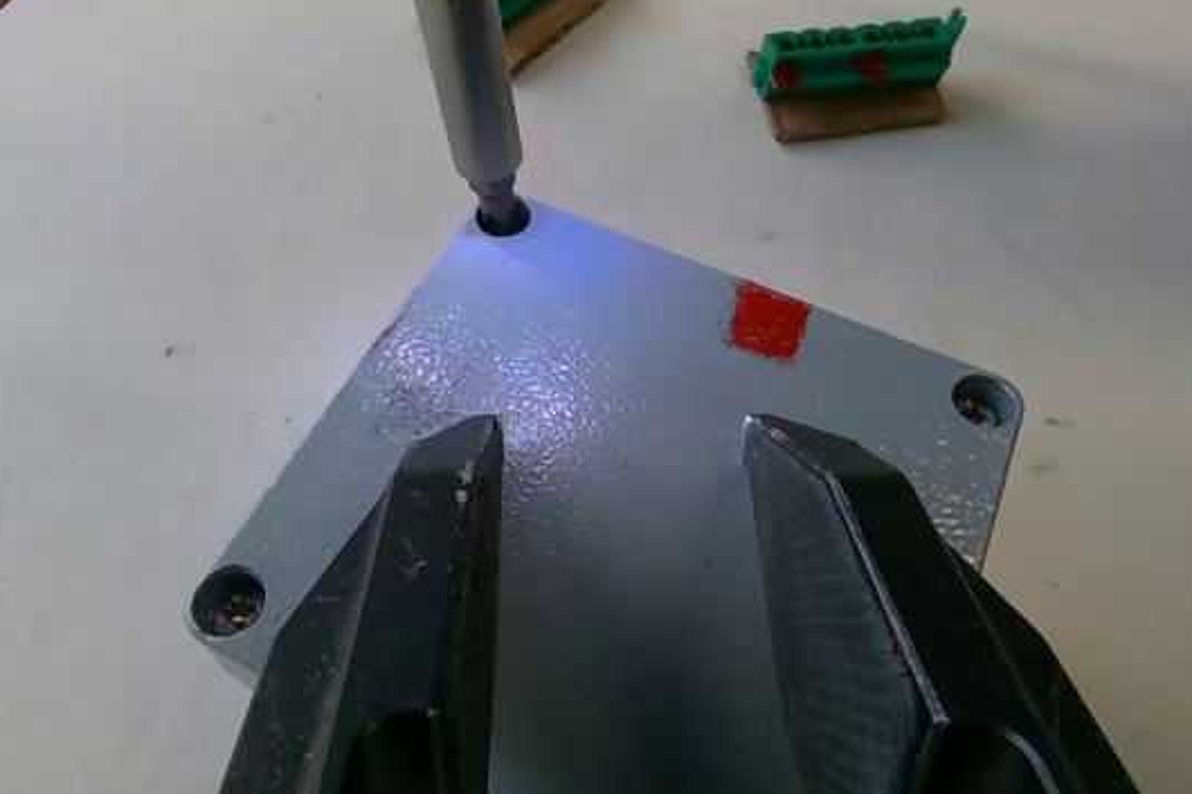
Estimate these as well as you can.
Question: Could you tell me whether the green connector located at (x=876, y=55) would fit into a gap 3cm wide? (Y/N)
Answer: Y

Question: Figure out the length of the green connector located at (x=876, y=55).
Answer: It's about 5cm long.

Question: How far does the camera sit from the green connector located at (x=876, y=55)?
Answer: Looks like 20cm.

